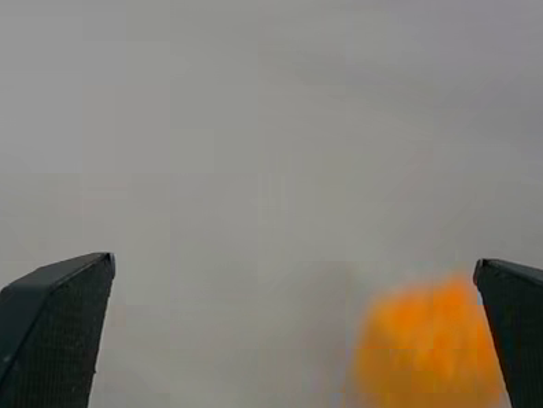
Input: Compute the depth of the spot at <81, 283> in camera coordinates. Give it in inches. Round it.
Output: 3in
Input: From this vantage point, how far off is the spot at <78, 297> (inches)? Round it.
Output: 3in
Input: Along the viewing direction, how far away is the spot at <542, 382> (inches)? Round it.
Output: 3in
